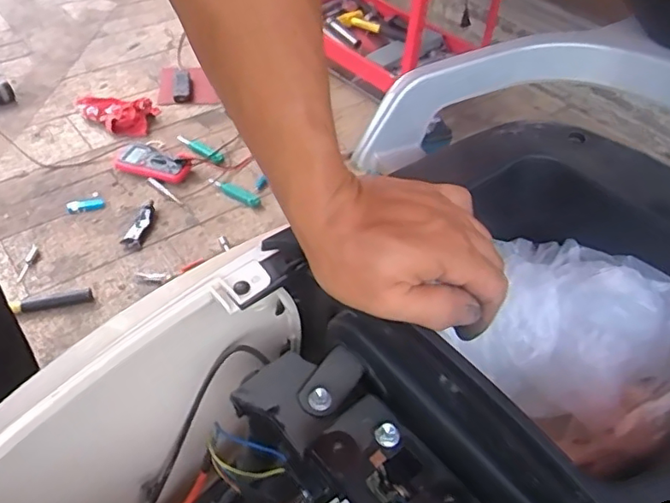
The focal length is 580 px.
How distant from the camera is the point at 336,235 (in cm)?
30.4

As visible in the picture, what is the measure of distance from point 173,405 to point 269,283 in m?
0.20

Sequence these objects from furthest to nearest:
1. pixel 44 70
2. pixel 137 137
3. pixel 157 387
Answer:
pixel 44 70 > pixel 137 137 > pixel 157 387

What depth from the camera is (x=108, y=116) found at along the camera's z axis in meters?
1.49

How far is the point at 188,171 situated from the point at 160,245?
239mm

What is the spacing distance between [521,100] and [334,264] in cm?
153.5

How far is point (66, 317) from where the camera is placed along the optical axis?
43.23 inches

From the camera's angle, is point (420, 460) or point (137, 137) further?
point (137, 137)

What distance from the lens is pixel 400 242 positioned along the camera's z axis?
29.3 centimetres

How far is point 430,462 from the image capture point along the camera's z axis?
328 millimetres

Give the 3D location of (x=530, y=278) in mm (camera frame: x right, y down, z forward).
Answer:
(134, 19, 403)

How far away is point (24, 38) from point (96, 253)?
100.1 cm

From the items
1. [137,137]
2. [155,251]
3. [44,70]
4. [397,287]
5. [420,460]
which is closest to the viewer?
[397,287]

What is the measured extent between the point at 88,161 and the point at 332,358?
125.9 centimetres

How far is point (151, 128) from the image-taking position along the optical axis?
59.80 inches

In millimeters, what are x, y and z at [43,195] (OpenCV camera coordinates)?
(-673, -129, 1308)

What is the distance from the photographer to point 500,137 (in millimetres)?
423

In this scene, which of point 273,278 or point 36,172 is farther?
point 36,172

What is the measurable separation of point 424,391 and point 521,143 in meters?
0.20

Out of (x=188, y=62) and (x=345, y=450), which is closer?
(x=345, y=450)

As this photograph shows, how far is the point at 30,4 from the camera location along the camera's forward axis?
6.533 feet

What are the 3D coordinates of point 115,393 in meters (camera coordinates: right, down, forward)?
(-0.185, 0.119, 0.481)

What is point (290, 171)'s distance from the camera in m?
0.29
